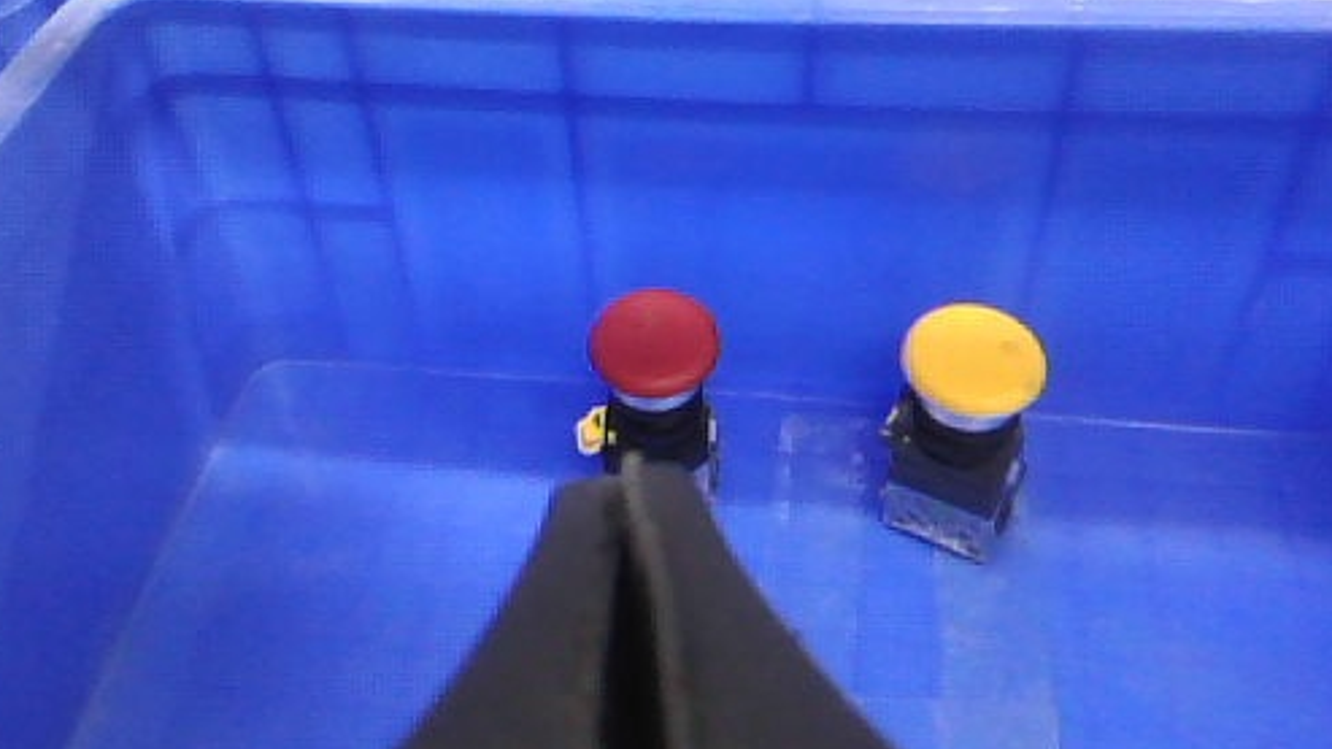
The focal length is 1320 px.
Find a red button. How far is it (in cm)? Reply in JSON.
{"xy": [652, 342], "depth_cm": 37.1}
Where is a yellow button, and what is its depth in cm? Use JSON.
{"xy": [971, 360], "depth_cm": 35.8}
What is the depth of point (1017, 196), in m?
0.373
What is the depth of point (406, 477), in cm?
43.1
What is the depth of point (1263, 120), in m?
0.346
